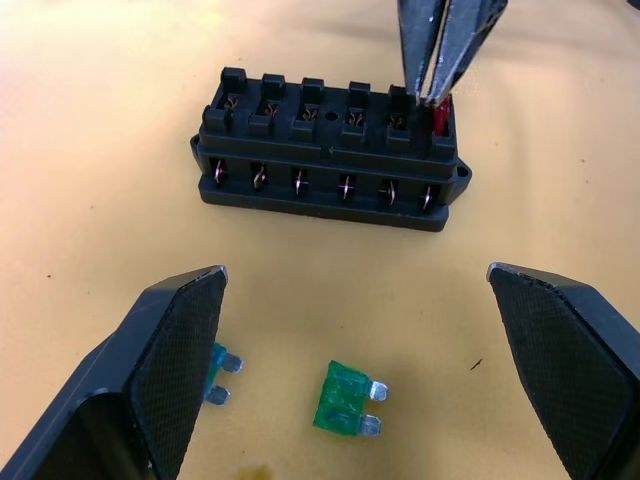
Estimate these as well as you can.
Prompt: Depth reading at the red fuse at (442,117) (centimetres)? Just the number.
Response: 13.2

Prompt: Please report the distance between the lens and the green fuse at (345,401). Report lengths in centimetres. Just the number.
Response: 10.8

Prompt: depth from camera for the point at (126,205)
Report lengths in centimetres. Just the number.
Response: 15.4

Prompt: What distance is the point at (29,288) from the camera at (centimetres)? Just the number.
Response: 13.1

